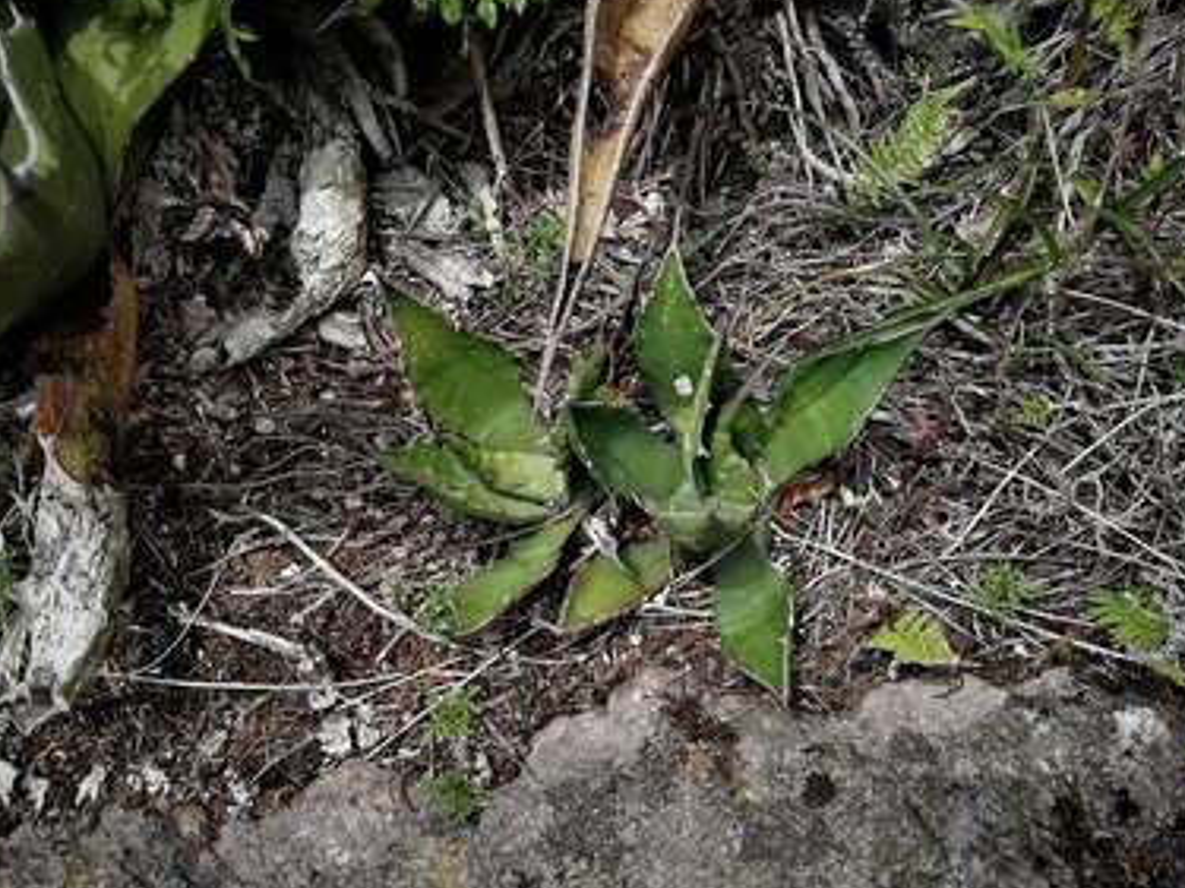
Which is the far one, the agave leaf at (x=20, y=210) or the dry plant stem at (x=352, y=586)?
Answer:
The dry plant stem lies farther out.
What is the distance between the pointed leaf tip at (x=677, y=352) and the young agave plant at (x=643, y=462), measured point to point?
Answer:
Around 5.8cm, point to point.
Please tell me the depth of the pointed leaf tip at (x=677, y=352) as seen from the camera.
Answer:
The pointed leaf tip at (x=677, y=352) sits about 92.8cm away.
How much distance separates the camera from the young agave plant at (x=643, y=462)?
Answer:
Somewhere near 90.9cm.
